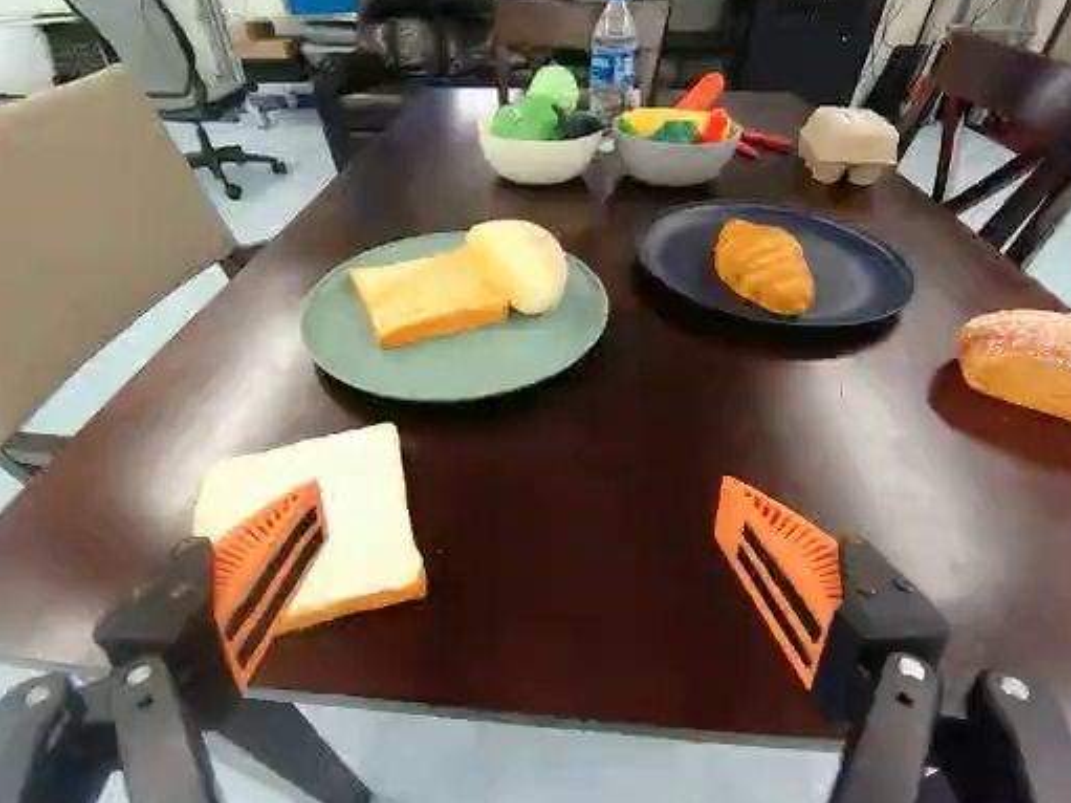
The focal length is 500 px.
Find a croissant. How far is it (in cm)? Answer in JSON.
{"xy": [766, 265], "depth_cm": 44.0}
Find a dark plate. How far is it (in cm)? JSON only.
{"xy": [879, 284], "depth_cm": 47.0}
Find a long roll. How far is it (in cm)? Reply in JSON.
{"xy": [1067, 372], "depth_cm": 32.5}
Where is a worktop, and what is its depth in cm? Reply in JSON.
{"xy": [629, 470], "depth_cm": 31.5}
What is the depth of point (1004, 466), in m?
0.316
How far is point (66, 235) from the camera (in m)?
0.591
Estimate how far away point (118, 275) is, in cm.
64.7
